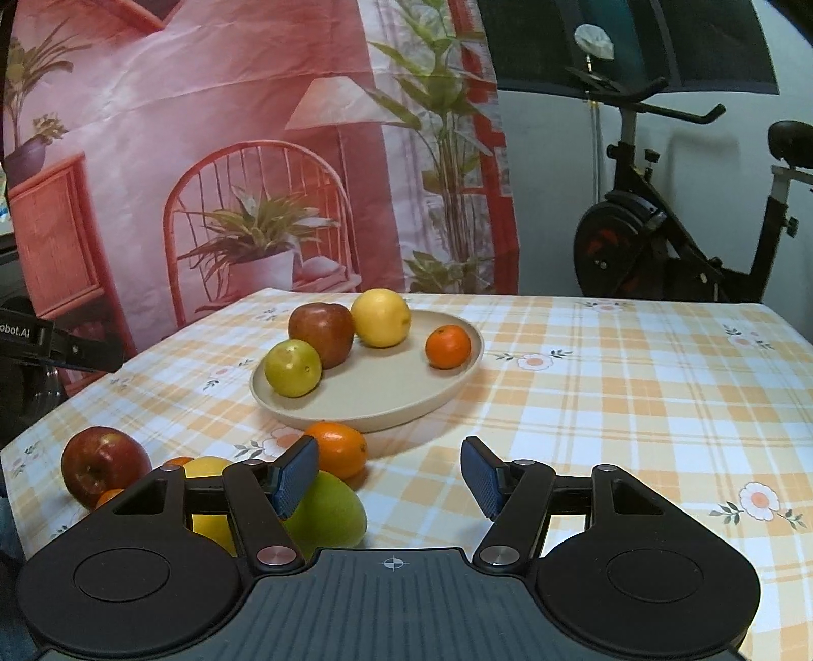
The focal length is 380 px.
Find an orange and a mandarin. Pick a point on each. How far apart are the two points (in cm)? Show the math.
Orange: at (338, 448), depth ≈ 20.9 cm
Mandarin: at (448, 347), depth ≈ 30.4 cm
Gap in the image plane ≈ 9.6 cm
Depth gap = 30.4 − 20.9 = 9.5 cm
Distance = √(gap in the image plane² + depth gap²) = √(9.6² + 9.5²) = 13.5 cm
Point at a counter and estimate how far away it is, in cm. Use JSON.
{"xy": [635, 387], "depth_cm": 24.5}
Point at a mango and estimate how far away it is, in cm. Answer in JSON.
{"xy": [331, 514], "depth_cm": 13.4}
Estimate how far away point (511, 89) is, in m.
1.188
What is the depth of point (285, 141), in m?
0.687
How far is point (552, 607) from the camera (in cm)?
4.3
